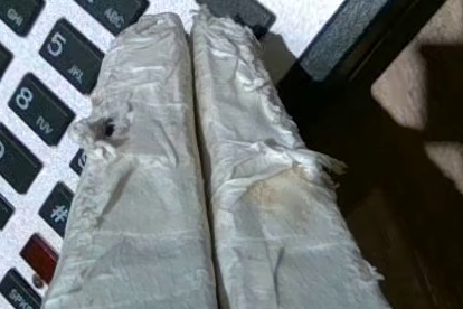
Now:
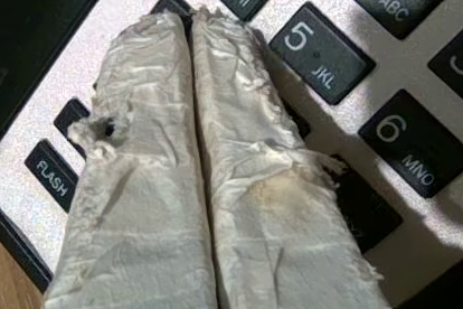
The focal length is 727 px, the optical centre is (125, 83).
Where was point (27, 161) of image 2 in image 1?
out of view
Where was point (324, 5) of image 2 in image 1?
[72, 18]
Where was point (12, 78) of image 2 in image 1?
out of view
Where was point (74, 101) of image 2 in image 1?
out of view
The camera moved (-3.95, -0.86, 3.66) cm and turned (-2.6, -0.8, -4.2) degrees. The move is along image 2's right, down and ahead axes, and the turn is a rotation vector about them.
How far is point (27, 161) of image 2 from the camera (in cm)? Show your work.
In image 1: out of view, so can't triangulate
Depth: about 15.0 cm
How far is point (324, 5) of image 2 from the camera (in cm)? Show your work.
In image 1: (72, 18)
Lens distortion: small
Without the rotation = (72, 18) rotated by (2.6, 0.8, 4.2) degrees = (88, -19)
Disparity in x = 88 - 324 = -236 px
Pixels from centre = 88 - 125 = -37 px
Depth = (focal length * move right - pixels from centre * move ahead) / disparity = (727 * (-3.95) - (-37) * 3.66) / (-236) = (-2871.65 - (-135.42)) / (-236) = -2736.23 / (-236) = 11.6 cm
